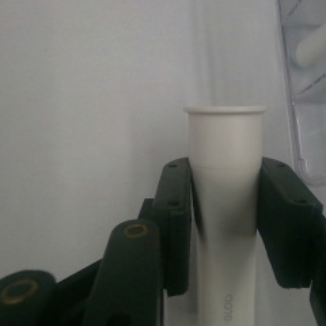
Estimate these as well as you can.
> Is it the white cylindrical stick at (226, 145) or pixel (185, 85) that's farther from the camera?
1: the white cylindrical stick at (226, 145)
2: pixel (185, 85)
2: pixel (185, 85)
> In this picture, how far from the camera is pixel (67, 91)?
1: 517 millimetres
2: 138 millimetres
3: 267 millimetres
2: 138 millimetres
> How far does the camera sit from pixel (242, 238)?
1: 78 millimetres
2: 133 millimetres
1: 78 millimetres
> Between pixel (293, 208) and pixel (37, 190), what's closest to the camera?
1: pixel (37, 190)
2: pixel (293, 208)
2: pixel (293, 208)
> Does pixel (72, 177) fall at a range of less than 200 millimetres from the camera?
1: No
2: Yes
2: Yes
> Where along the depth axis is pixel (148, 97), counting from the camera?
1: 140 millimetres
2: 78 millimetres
1: 140 millimetres
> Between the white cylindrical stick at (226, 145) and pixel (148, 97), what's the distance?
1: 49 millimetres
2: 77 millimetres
2: 77 millimetres
